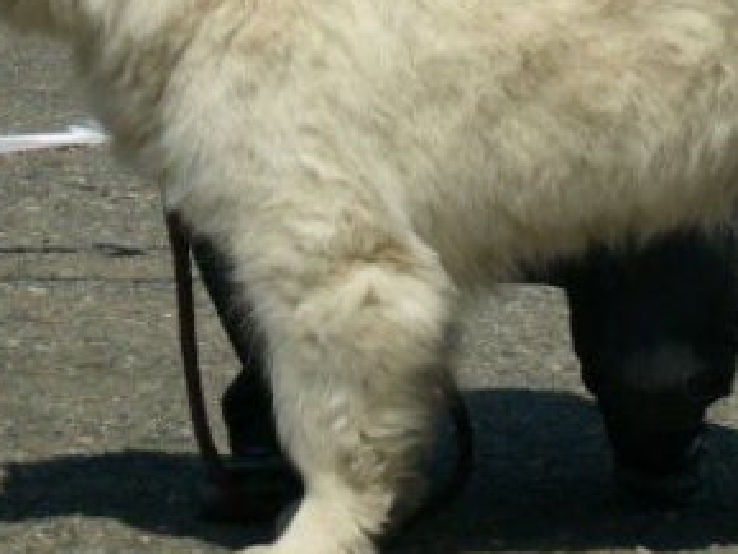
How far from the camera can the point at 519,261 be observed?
17.6 ft

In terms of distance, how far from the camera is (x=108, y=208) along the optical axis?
8.02 m

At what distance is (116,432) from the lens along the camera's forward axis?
6226 mm

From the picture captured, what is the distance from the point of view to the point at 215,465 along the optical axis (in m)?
5.66

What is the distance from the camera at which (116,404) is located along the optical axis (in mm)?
6409

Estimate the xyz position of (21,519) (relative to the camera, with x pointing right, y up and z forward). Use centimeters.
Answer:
(-66, -46, 567)

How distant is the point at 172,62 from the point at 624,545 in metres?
1.28

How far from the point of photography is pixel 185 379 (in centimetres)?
635

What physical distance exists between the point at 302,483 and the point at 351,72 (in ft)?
3.28

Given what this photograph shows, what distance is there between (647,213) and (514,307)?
1947 millimetres

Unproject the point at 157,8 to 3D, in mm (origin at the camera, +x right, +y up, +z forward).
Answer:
(-375, 474, 5175)

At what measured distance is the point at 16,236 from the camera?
7714 millimetres

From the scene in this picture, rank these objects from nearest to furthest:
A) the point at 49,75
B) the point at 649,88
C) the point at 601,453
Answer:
1. the point at 649,88
2. the point at 601,453
3. the point at 49,75

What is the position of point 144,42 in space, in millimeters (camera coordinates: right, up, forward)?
(-400, 418, 5210)

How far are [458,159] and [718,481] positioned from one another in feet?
3.93

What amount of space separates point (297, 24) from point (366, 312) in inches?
20.4

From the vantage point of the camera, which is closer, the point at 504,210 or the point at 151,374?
the point at 504,210

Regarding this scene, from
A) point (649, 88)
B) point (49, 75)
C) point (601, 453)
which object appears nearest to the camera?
point (649, 88)

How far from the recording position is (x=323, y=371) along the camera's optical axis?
5159mm

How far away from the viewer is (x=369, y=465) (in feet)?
17.1

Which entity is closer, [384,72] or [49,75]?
[384,72]

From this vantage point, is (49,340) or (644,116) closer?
(644,116)

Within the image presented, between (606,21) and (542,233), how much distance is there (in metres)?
0.45
